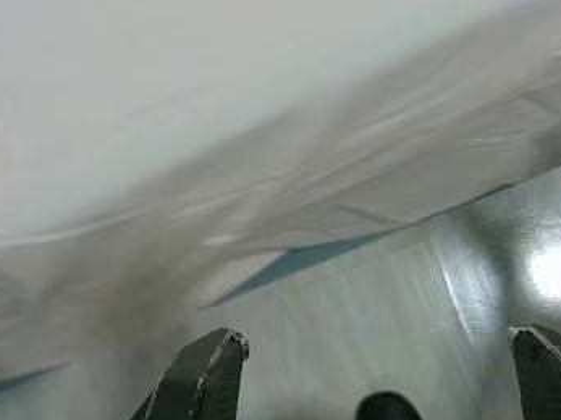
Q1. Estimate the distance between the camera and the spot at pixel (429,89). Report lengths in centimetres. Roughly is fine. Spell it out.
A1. twenty-five centimetres

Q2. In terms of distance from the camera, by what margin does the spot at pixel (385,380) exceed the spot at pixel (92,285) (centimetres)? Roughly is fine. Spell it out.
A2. thirty-three centimetres

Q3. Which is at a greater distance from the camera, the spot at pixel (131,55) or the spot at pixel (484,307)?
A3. the spot at pixel (484,307)

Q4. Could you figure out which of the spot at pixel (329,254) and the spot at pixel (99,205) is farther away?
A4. the spot at pixel (329,254)

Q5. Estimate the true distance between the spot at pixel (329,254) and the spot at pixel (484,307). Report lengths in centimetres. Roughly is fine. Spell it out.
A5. seventeen centimetres

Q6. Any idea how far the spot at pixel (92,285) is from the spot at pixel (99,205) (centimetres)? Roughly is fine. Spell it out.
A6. six centimetres

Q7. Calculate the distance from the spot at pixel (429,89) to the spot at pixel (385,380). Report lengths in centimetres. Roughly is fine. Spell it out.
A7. forty-five centimetres

